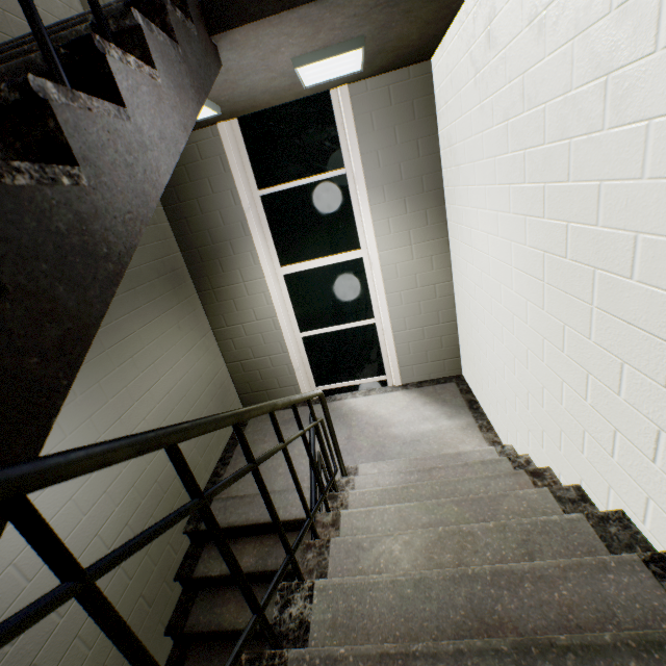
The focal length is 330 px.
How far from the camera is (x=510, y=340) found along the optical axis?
2430 mm

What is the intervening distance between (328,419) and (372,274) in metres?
2.00

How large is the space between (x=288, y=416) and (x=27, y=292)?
12.7 ft

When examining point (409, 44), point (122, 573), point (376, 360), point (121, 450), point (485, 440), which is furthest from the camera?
point (376, 360)

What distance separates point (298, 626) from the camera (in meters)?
1.21

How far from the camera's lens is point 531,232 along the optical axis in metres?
1.83

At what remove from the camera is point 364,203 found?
3.53 metres

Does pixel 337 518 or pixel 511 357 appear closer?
pixel 337 518

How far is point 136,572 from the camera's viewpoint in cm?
247

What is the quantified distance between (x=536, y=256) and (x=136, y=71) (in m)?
1.94

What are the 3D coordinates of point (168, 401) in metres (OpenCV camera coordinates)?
(-1.57, 0.65, 3.17)

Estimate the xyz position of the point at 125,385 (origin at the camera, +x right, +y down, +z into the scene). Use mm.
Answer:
(-1685, 427, 2703)

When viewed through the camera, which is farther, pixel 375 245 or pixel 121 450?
pixel 375 245

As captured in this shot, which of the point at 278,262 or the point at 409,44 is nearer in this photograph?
the point at 409,44

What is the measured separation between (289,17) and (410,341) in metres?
3.20

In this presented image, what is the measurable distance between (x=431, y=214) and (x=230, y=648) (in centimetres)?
424

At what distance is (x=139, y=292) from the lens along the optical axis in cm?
307

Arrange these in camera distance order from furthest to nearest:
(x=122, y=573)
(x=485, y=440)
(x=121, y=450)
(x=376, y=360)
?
1. (x=376, y=360)
2. (x=485, y=440)
3. (x=122, y=573)
4. (x=121, y=450)

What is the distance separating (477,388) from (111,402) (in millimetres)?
3462

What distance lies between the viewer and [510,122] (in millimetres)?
1823

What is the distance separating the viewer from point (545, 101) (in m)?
1.48

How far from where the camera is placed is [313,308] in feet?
13.9

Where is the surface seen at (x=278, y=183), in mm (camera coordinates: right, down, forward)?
(-607, -1658, 3697)
